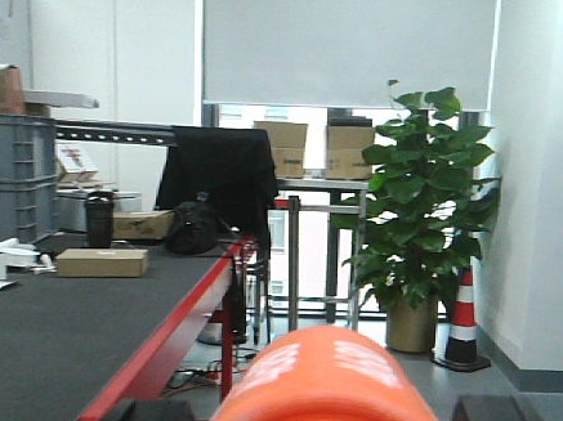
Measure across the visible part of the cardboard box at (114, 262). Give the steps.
Real span ≈ 22.6 cm
Edges: (56, 262), (147, 262)
Span in pixels = 147 − 56 = 91 px
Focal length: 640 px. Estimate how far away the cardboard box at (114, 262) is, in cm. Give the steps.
Depth = focal length × real span / span in pixels = 640 × 22.6 / 91 = 158.9 cm
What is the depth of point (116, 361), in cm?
105.2
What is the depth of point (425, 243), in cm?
437.1
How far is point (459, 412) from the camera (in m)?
0.105
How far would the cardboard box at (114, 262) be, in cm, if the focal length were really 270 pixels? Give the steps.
Depth = focal length × real span / span in pixels = 270 × 22.6 / 91 = 67.1 cm
